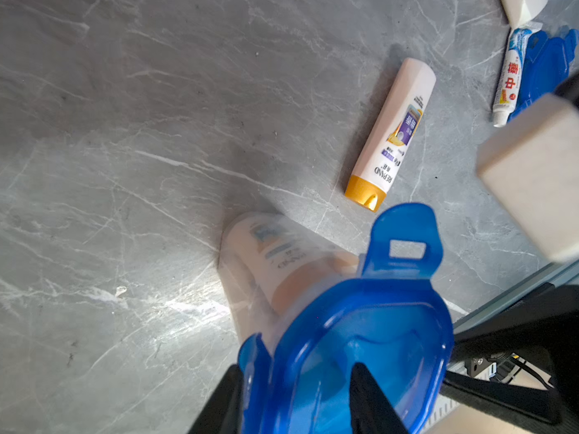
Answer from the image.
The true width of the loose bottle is 3.5 centimetres.
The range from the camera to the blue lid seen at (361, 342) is 9.8 centimetres.
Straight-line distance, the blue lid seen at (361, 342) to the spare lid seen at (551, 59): 40.4 centimetres.
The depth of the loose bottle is 22.7 centimetres.
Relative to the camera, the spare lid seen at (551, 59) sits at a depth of 31.6 centimetres.
